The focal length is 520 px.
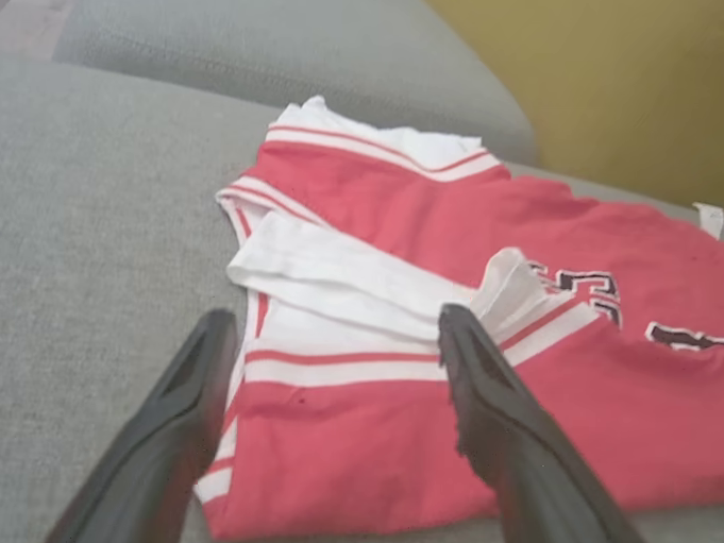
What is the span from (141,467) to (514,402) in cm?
5.5

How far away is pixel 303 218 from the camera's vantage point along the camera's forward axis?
245 millimetres

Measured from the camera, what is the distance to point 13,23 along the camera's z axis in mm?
1091

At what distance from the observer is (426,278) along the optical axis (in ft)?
0.762

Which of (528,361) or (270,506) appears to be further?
(528,361)

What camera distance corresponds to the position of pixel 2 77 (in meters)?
0.276

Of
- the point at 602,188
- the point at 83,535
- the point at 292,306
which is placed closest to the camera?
the point at 83,535

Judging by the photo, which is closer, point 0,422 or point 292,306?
point 0,422

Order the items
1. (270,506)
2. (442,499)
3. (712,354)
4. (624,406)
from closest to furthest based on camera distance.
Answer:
(270,506) < (442,499) < (624,406) < (712,354)

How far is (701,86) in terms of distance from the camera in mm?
575

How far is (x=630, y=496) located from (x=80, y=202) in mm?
242

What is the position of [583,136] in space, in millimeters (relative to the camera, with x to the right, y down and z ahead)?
(277, -170, 666)

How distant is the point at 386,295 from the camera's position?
21.5cm

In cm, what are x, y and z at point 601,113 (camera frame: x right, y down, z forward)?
(28.8, -19.2, 64.2)

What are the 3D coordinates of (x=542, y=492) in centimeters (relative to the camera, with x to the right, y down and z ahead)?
(2.3, 2.8, 6.6)

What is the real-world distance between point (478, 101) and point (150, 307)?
21.06 inches

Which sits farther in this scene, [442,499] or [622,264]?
[622,264]

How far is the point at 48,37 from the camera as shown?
3.585ft

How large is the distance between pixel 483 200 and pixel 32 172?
0.241m

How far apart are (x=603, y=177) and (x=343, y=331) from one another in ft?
1.867

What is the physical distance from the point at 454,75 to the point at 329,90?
0.185 meters

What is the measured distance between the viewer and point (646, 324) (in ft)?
0.924

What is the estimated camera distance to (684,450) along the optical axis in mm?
205
